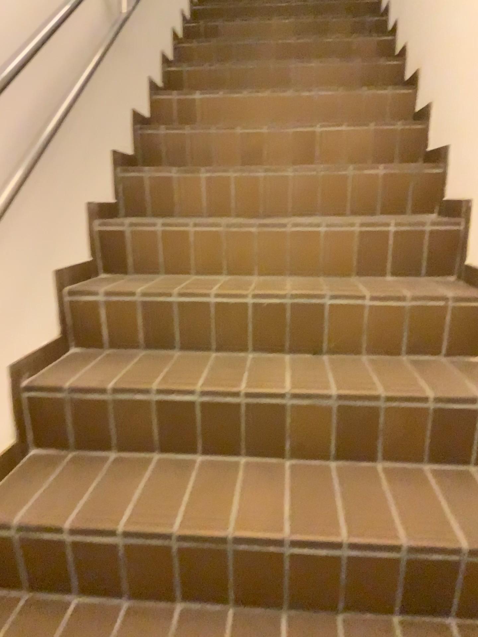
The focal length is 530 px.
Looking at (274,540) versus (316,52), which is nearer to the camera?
(274,540)

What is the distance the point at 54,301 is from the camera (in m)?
1.48

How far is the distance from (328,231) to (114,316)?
0.72 metres

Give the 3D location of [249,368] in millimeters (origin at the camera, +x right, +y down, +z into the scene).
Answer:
(28, 147, 1383)

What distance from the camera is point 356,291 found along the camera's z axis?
1493 mm

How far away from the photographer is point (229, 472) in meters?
1.21

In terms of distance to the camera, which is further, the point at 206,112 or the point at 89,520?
the point at 206,112

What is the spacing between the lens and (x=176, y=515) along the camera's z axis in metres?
1.07

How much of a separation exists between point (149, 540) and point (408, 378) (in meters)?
0.69

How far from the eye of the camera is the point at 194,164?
214cm

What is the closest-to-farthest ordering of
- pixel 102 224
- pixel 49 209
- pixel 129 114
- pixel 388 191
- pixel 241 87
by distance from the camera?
pixel 49 209 < pixel 102 224 < pixel 388 191 < pixel 129 114 < pixel 241 87

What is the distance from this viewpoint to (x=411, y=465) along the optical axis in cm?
125

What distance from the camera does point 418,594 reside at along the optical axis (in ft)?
3.32

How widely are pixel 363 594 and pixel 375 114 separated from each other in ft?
6.14

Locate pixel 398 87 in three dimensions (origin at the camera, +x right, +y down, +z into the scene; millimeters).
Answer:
(721, -1010, 2404)

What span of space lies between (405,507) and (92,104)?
1460mm

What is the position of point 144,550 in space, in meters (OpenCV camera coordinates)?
(-0.19, 0.47, 1.06)

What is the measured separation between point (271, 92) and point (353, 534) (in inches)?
81.7

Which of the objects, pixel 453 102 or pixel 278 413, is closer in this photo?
pixel 278 413

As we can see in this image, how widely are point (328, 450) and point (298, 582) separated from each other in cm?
32

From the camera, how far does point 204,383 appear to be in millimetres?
1292

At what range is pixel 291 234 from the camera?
5.65 ft

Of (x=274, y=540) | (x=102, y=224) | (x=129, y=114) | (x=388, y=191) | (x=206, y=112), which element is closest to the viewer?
(x=274, y=540)
